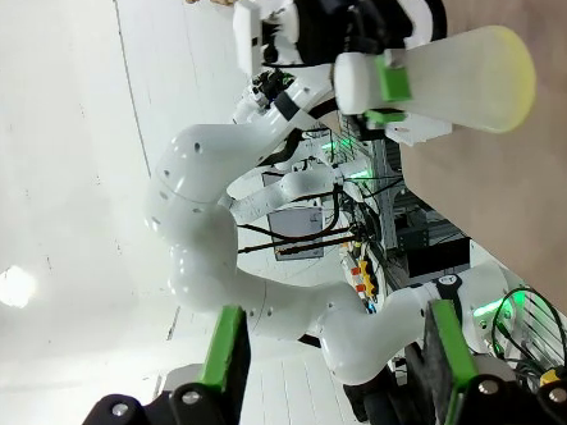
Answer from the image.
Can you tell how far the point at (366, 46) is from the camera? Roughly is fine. Looks like 38 centimetres.
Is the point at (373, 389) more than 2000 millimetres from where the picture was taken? Yep
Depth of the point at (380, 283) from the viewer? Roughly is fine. Somewhere near 209 centimetres.
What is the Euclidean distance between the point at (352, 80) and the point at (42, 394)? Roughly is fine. Roughly 417 centimetres in a straight line.
